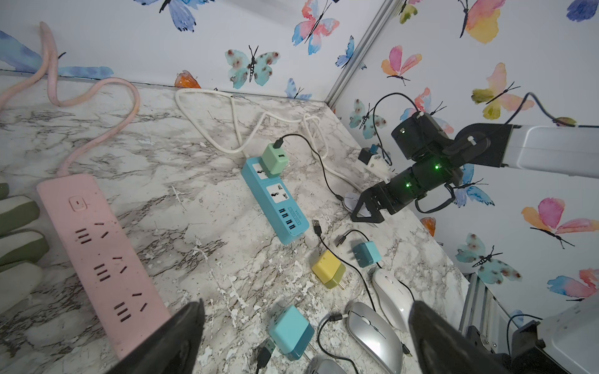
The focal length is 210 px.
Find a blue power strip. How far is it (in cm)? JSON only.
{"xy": [279, 207], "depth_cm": 35.7}
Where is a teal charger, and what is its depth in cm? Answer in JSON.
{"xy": [290, 329], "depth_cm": 25.9}
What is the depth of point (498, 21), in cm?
50.7
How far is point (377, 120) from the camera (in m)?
0.753
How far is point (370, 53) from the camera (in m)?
0.721
